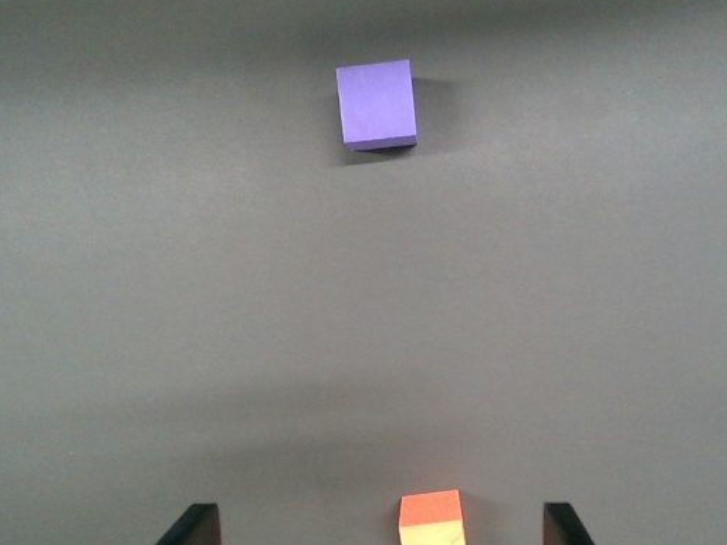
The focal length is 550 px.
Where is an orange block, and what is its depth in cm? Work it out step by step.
Location: (433, 540)
Edge pixels: (400, 540), (463, 533)
Span in pixels = sqrt((463 - 400)**2 + (540 - 533)**2) = 63 px
Real span ~ 6.2 cm
Distance from the camera = focal length * real span / span in pixels = 550 * 6.2 / 63 = 54.1 cm
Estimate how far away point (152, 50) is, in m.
0.500
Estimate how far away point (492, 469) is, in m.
0.570
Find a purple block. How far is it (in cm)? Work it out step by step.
Location: (376, 91)
Edge pixels: (372, 64), (381, 146)
Span in pixels = sqrt((381 - 372)**2 + (146 - 64)**2) = 82 px
Real span ~ 6.4 cm
Distance from the camera = focal length * real span / span in pixels = 550 * 6.4 / 82 = 42.9 cm
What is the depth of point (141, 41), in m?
0.499
